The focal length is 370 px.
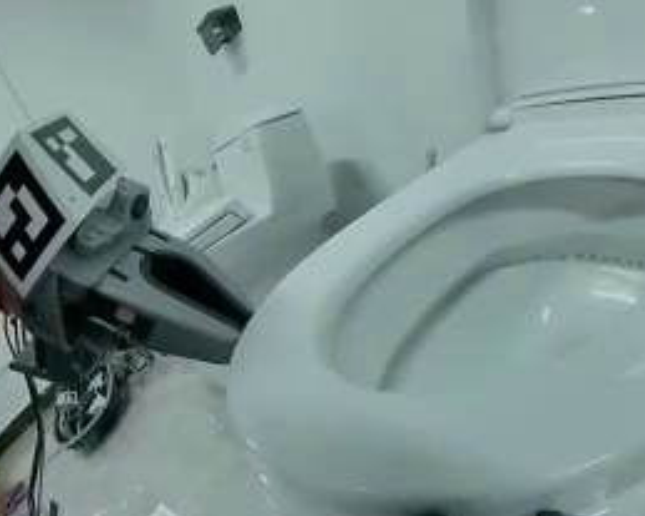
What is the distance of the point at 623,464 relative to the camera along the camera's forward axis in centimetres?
7.2

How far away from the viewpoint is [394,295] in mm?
333

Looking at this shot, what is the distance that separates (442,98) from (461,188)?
629 mm

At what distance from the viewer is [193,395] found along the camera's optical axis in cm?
129.3

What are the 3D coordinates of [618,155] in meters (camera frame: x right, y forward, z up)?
(0.265, 0.282, 0.113)

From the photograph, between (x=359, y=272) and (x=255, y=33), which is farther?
(x=255, y=33)

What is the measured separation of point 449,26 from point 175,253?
802 mm

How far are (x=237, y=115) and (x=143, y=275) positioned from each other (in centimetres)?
167.0

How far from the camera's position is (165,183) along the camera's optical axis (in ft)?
6.12

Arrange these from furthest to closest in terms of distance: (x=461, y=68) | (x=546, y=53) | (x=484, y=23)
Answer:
(x=461, y=68) → (x=484, y=23) → (x=546, y=53)

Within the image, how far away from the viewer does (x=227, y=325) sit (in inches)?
10.24

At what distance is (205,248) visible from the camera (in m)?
1.02

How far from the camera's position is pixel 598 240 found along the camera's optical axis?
0.34 meters

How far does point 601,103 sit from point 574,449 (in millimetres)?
438

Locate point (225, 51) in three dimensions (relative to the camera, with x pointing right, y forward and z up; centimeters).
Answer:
(-44.0, 161.6, 84.1)

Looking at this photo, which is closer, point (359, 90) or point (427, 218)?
point (427, 218)

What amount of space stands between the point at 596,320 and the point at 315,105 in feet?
3.87

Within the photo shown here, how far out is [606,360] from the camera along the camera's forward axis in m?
0.10

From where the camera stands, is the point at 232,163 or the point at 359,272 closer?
the point at 359,272

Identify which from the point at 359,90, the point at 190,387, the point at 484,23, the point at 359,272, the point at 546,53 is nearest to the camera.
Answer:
the point at 359,272

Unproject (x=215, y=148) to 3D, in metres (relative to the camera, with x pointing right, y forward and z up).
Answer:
(-0.353, 1.312, 0.351)

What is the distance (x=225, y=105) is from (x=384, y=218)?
168.1 cm

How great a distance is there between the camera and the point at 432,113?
36.93 inches
